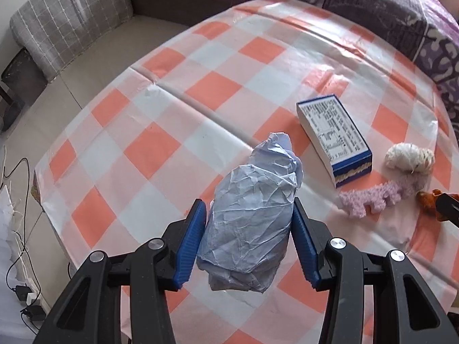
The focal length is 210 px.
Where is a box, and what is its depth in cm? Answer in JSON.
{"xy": [344, 152], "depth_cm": 20.4}
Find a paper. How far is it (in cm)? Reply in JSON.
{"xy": [242, 248], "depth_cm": 8.9}
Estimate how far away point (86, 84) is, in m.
0.67
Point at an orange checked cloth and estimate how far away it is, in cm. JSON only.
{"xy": [184, 115], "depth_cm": 24.5}
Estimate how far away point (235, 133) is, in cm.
23.4
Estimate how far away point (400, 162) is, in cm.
19.6
